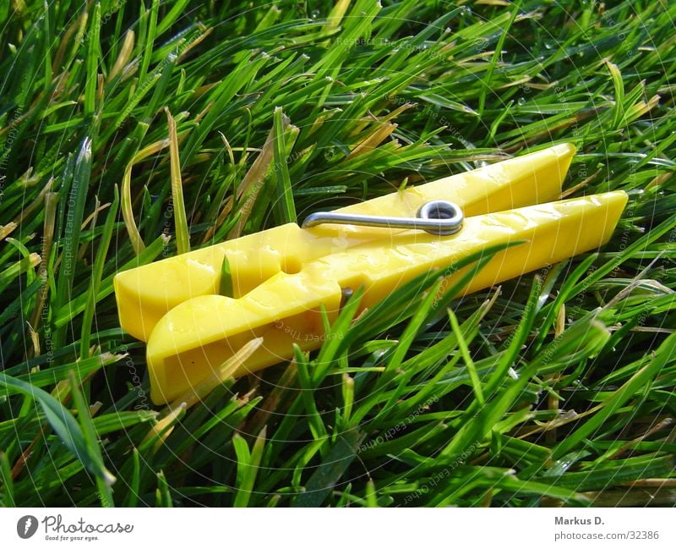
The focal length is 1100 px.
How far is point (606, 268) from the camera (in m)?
0.169
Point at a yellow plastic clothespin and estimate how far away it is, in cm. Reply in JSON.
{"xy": [351, 262], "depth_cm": 15.5}
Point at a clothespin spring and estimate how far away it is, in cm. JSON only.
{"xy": [424, 219], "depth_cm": 15.8}
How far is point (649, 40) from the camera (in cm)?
20.9
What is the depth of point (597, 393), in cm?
15.9
